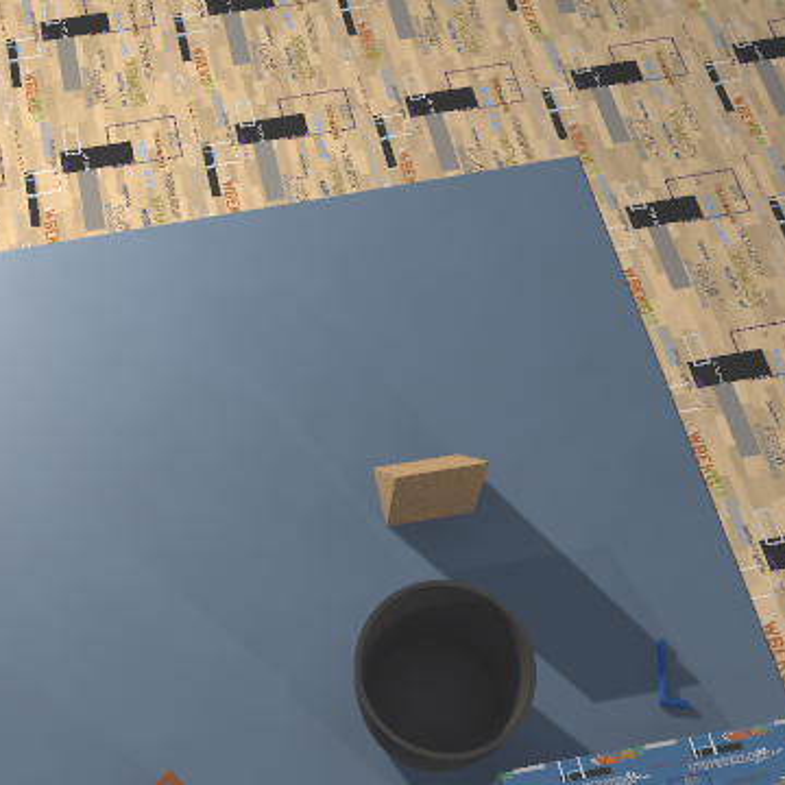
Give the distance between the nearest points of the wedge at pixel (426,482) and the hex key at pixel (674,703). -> 13.5 cm
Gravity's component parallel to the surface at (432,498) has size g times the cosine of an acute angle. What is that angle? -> 0°
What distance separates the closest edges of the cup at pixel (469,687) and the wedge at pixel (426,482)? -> 6.7 cm
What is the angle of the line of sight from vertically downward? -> 28°
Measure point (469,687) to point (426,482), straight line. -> 12.3 cm
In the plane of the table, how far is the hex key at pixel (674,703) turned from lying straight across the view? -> 87°
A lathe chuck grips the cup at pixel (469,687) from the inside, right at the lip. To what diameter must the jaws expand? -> 9.1 cm
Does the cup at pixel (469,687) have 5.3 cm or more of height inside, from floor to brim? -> Yep
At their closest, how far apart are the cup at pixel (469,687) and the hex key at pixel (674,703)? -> 9.5 cm
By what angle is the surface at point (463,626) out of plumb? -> 8°
